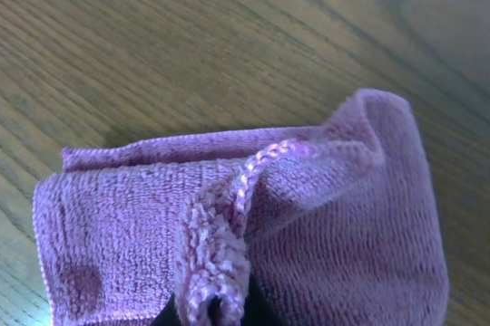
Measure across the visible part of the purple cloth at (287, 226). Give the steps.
True span ≈ 18.9 cm
Endpoints: (42, 269), (433, 201)
Span in the image = sqrt((433 - 42)^2 + (269 - 201)^2) = 397 px
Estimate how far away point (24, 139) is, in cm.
16.7
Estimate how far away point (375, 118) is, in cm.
15.1
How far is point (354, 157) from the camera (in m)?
0.13
